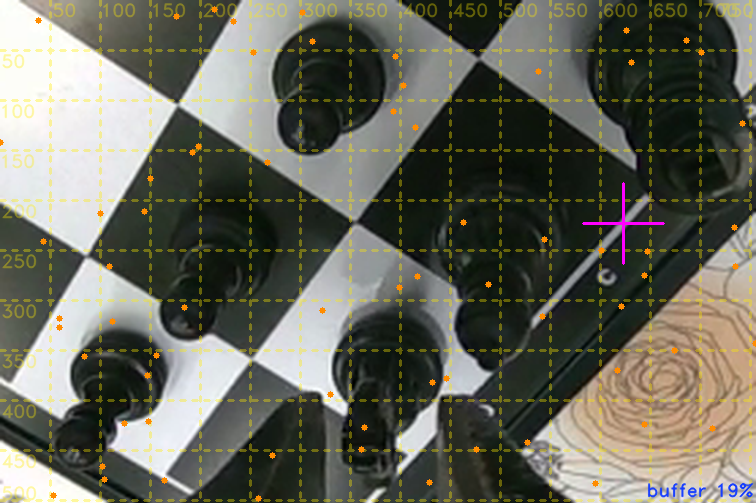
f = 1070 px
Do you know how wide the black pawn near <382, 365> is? 0.6 in
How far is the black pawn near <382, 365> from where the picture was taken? 6.5 in
